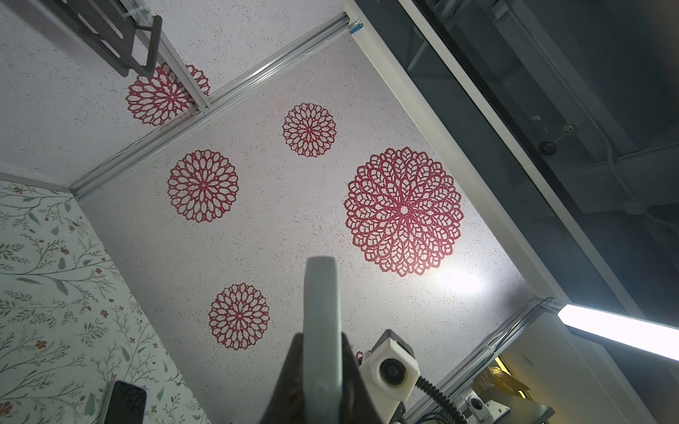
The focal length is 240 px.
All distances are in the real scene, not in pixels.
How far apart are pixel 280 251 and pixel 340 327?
25.80 inches

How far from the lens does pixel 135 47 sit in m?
0.48

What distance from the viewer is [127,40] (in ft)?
1.33

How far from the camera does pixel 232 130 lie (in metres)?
0.74

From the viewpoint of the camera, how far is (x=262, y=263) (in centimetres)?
70.3

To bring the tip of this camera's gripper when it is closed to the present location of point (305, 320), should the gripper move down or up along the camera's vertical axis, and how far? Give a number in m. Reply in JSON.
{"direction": "up", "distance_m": 0.020}

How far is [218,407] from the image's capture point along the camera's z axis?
0.65 meters

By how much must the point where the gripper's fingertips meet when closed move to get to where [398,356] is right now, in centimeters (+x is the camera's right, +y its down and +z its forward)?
(6.8, 6.6, 10.8)

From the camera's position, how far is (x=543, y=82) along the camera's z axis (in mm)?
1805

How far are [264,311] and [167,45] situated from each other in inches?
25.21

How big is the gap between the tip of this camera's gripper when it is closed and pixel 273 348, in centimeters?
67.6

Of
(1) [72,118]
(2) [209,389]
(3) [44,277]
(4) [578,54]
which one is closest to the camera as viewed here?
(3) [44,277]

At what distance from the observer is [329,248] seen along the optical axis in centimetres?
72.0

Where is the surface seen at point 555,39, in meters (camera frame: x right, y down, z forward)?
(1.603, -1.085, 1.612)

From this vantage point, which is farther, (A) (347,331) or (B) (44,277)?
(A) (347,331)

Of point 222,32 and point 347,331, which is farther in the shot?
point 347,331

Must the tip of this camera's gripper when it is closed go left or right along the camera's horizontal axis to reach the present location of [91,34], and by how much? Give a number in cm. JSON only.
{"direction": "left", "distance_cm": 31.8}

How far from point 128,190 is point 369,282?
2.475 feet

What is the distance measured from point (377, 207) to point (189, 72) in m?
0.61

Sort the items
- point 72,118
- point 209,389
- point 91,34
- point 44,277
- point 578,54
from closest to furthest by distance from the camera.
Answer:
point 91,34, point 44,277, point 72,118, point 209,389, point 578,54

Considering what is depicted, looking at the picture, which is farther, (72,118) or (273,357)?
(273,357)

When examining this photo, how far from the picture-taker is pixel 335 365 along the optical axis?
0.07m

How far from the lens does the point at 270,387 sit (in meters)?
0.66

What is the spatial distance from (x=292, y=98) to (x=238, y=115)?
0.18m

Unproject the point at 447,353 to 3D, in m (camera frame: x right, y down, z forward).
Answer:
(0.382, 0.400, 0.705)

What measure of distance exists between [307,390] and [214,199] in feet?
2.38

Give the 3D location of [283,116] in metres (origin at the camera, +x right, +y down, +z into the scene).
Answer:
(-0.115, -0.282, 0.760)
